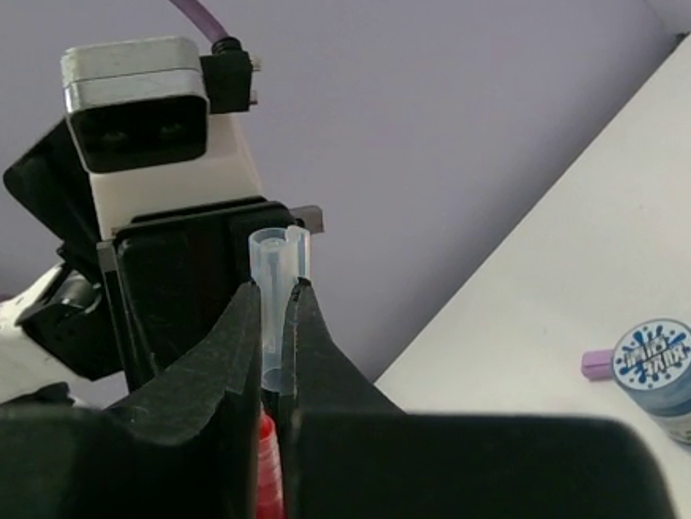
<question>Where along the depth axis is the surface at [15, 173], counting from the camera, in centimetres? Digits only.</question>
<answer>26.5</answer>
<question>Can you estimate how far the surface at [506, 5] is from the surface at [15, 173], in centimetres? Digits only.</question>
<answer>69.9</answer>
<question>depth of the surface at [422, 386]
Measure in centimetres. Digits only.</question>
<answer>75.0</answer>
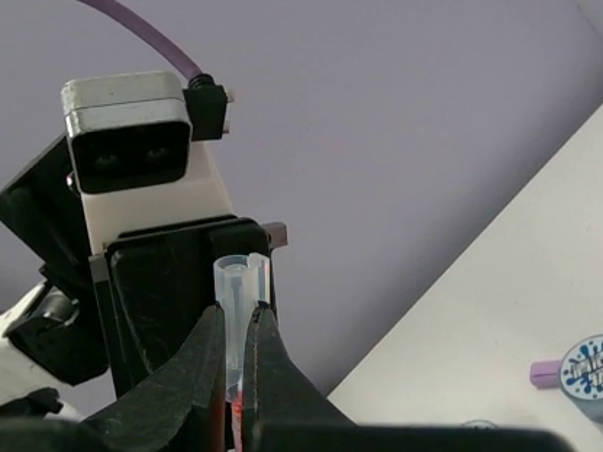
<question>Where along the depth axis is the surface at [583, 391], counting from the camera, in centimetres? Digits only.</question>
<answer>44.3</answer>
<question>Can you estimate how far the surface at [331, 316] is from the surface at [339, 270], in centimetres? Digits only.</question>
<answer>7.1</answer>
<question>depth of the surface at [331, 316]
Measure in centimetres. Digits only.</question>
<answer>83.7</answer>
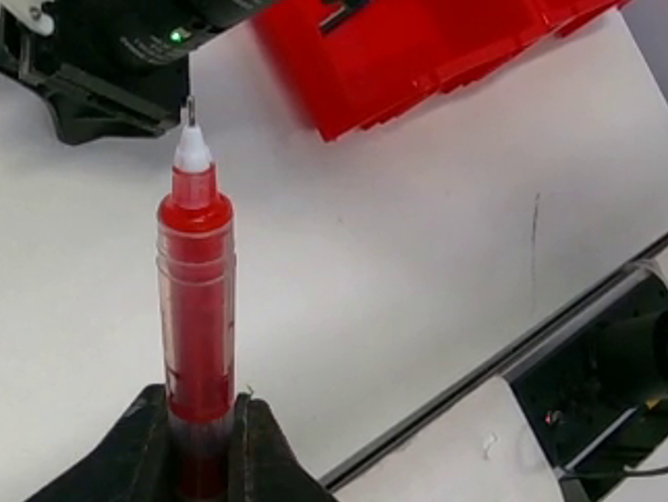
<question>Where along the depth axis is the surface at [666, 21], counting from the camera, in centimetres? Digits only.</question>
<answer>82.4</answer>
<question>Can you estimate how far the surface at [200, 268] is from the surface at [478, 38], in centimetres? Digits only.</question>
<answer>56.9</answer>
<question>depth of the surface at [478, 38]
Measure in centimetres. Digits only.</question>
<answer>63.3</answer>
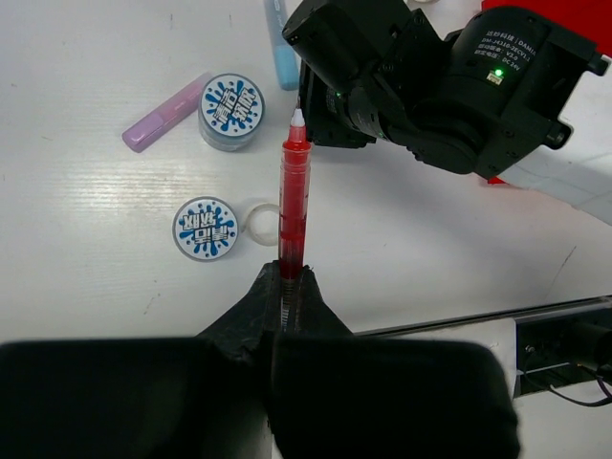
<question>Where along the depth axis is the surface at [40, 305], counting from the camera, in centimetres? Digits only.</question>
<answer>38.3</answer>
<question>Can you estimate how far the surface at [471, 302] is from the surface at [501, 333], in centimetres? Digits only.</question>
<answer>6.7</answer>
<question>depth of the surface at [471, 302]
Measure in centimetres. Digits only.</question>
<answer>53.1</answer>
